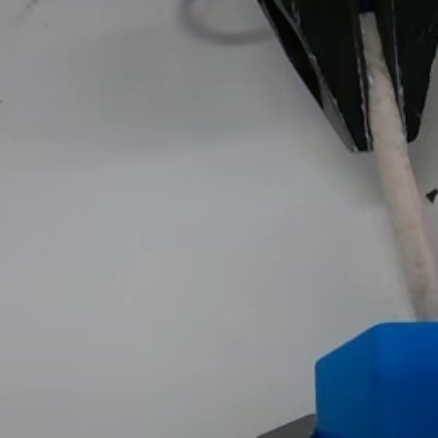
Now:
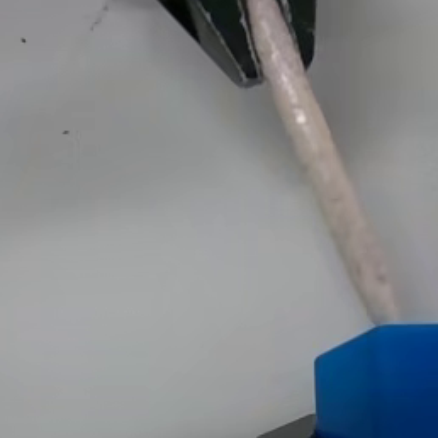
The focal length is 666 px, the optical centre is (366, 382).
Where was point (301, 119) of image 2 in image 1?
moved
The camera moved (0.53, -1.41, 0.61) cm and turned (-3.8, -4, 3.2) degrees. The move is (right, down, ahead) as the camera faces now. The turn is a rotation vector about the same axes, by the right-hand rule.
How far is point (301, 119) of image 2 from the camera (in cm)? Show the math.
In image 1: it moved, so can't triangulate
Estimated depth ≈ 8.3 cm
